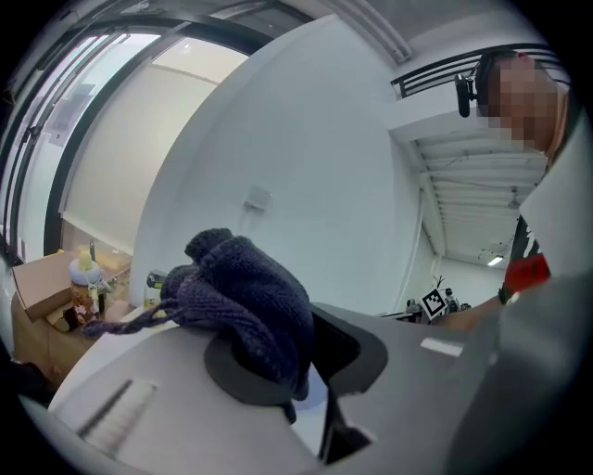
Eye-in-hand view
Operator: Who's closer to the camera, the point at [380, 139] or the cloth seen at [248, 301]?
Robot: That would be the cloth seen at [248, 301].
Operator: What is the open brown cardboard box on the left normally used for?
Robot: It is normally used for storing or carrying things.
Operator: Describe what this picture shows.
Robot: A wide-angle view of a bright white room shows a dark knitted item held at a black gripper, with a cardboard box and other items on the left and a person with a blurred face on the right.
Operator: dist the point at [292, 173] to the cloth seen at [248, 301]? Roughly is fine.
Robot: ~24 inches
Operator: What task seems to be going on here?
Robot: Picking up or moving a knitted item
